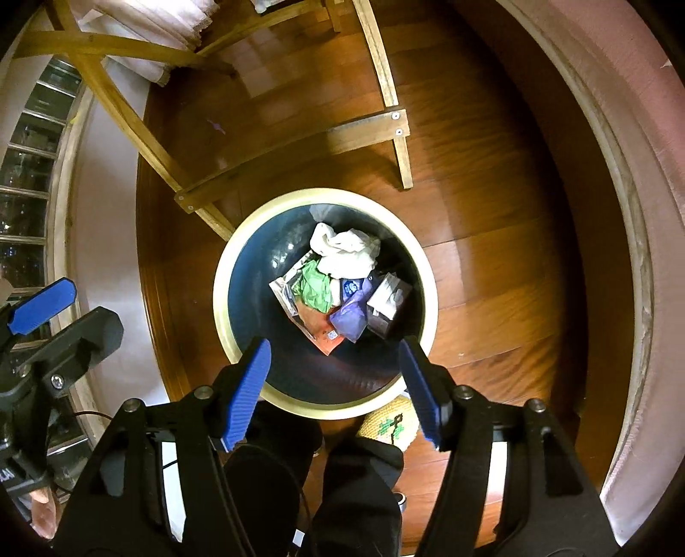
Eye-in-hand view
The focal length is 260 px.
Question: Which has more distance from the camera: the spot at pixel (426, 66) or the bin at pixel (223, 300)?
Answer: the spot at pixel (426, 66)

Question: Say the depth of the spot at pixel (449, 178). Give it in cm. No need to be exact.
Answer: 44 cm

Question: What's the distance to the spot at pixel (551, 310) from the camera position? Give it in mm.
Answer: 391 mm

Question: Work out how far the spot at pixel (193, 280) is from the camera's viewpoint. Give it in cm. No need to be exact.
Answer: 57 cm

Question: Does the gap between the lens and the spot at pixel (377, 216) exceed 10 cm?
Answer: yep

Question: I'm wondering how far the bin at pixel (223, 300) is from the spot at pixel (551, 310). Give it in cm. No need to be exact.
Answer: 57 cm

